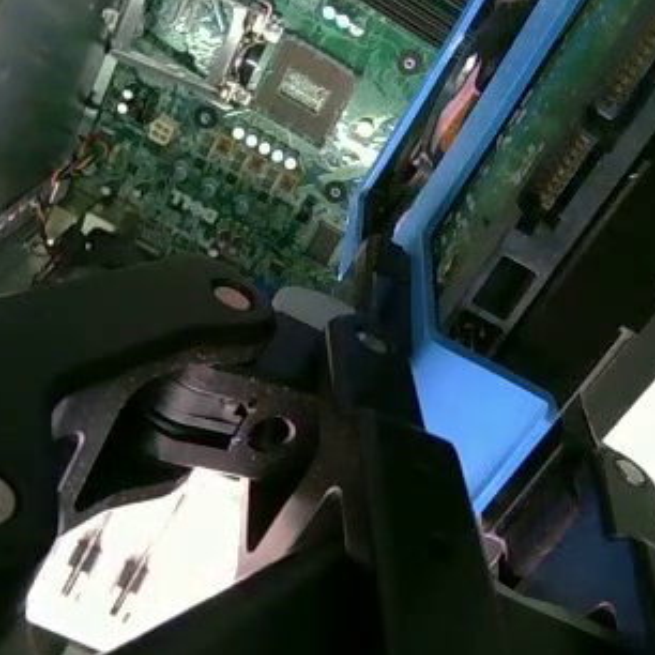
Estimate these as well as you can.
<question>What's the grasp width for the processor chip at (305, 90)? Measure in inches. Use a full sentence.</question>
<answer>The processor chip at (305, 90) is approximately 1.6 in in width.</answer>
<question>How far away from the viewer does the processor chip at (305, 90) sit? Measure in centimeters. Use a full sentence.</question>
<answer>The z-distance from the camera to the processor chip at (305, 90) is 41.5 cm.</answer>
